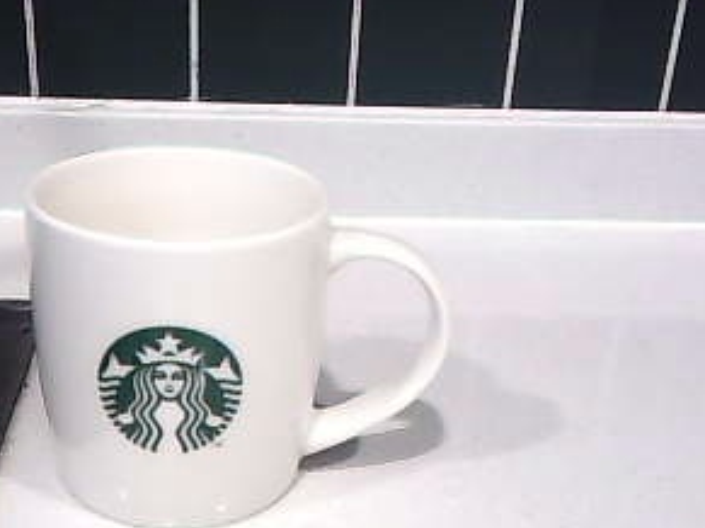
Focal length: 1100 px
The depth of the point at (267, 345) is 29.4 centimeters.
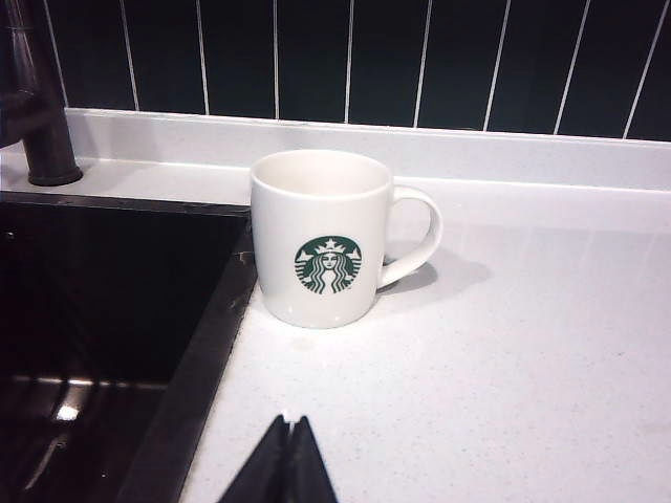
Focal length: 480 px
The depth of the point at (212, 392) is 24.6 centimeters.
